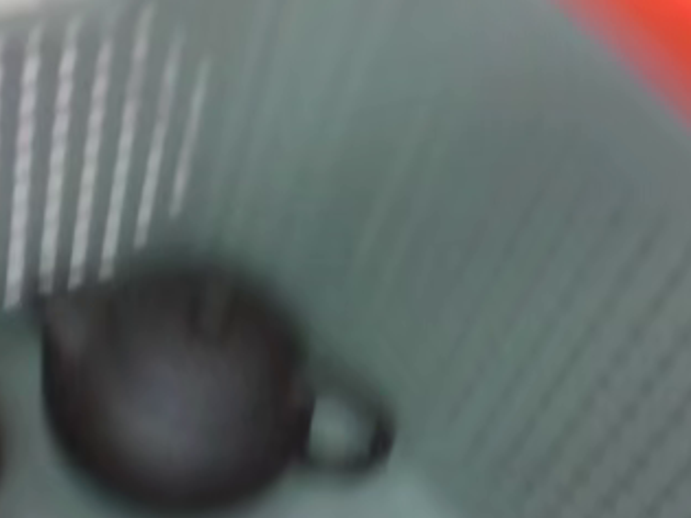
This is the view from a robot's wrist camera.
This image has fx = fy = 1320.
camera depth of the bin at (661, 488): 13.6 inches
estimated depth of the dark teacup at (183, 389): 14.3 inches
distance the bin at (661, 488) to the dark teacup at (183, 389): 5.1 inches
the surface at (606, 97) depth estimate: 12.4 inches
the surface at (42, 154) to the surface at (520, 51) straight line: 5.1 inches
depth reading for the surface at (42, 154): 13.9 inches
